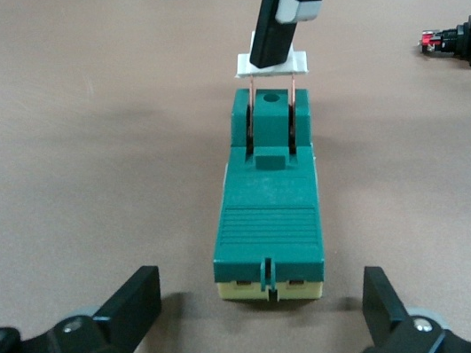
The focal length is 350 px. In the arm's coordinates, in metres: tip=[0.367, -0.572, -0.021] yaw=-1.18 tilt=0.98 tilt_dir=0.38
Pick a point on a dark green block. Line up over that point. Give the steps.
Dark green block: at (268, 216)
Going straight down, the gripper lands at: (262, 287)
Offset right in the image ~ 0.004 m
Offset up in the image ~ 0.009 m
Image right, in the arm's axes = (cos(yaw), sin(yaw)) = (cos(-1.18), sin(-1.18)) = (0.381, -0.925)
Image up, in the arm's axes = (-sin(yaw), cos(yaw)) = (0.925, 0.381)
Move = offset right * image right + offset up * image up = 0.004 * (0.381, -0.925) + 0.009 * (0.925, 0.381) = (0.010, 0.000) m
Target = tip + move = (0.367, -0.572) + (0.010, 0.000) = (0.377, -0.572) m
Distance to move = sqrt(0.010**2 + 0.000**2) = 0.010 m
Lined up to begin with (within 0.02 m)? 0.010 < 0.02, so yes
